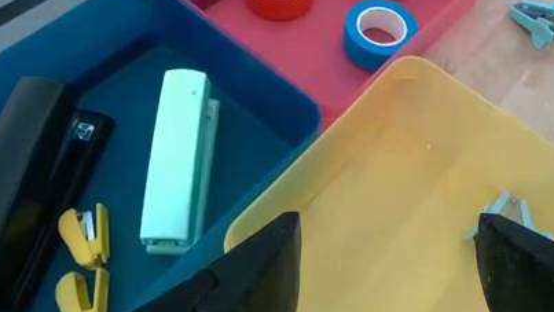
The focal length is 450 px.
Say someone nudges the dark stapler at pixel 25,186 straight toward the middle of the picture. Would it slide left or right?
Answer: Right
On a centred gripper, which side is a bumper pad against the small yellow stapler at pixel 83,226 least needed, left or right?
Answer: Right
